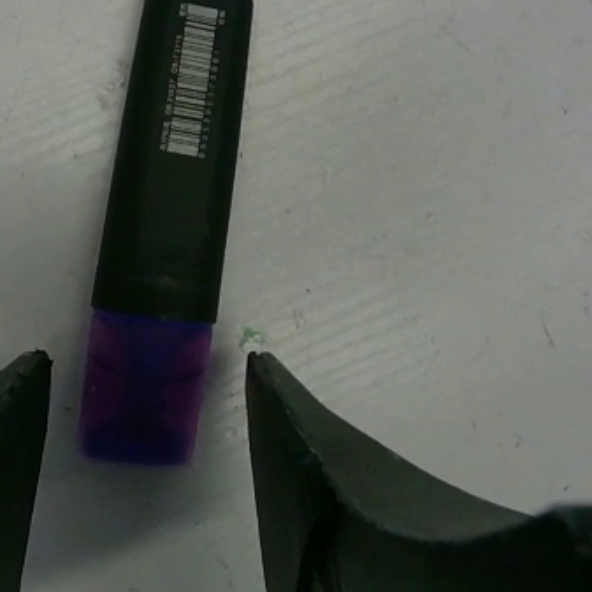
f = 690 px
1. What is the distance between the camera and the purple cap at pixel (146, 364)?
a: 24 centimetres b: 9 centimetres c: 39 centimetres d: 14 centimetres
d
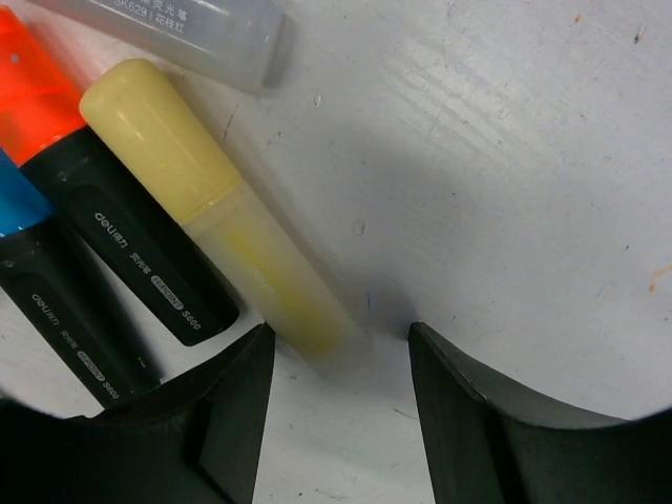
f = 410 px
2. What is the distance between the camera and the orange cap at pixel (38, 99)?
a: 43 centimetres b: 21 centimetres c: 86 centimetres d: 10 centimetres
d
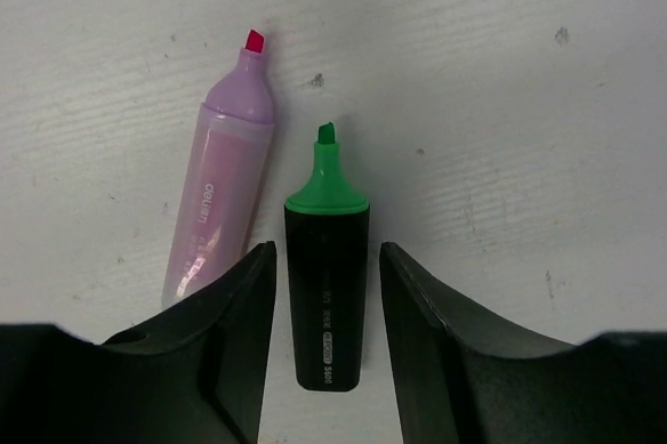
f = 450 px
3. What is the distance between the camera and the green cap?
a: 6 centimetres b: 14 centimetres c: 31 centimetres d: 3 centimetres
b
